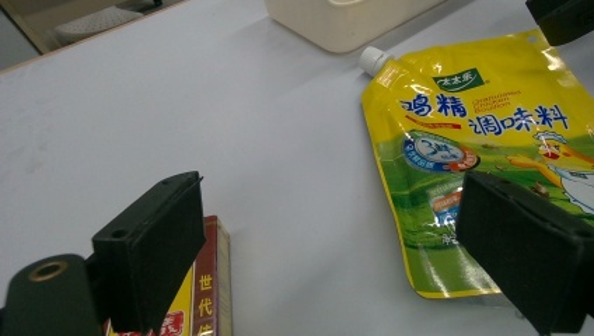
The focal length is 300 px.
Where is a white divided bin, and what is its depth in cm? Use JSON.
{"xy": [339, 24], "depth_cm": 24.7}
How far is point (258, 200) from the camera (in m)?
0.189
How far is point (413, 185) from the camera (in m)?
0.158
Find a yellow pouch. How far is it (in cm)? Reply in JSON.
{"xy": [479, 105], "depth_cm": 20.9}
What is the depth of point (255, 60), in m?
0.288
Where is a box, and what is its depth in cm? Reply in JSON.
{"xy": [199, 315], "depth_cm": 12.8}
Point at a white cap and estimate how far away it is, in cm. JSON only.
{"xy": [374, 58], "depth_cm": 23.7}
